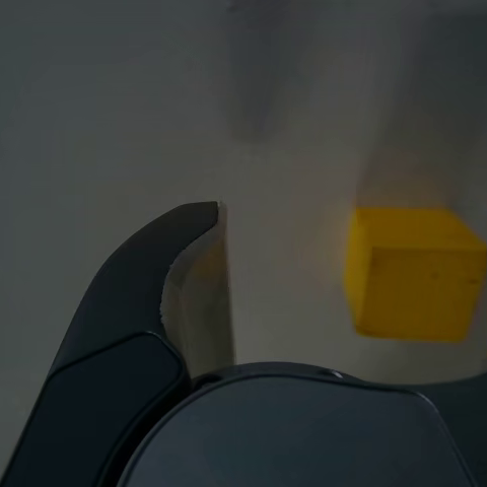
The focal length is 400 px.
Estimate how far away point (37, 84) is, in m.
0.166
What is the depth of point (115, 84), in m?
0.163
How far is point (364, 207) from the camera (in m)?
0.172
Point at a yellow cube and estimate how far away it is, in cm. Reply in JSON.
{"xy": [416, 264], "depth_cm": 13.8}
